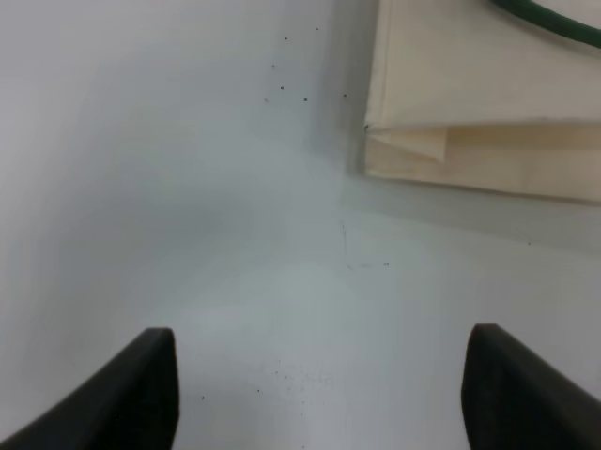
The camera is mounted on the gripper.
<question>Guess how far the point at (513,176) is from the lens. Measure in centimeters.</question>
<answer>42.6 centimeters</answer>
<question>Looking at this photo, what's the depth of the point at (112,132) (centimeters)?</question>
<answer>47.1 centimeters</answer>
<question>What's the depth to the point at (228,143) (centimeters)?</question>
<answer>46.5 centimeters</answer>
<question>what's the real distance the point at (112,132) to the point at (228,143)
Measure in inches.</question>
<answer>3.8 inches</answer>
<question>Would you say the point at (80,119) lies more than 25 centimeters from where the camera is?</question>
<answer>Yes</answer>
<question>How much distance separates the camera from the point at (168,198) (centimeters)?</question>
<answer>43.8 centimeters</answer>
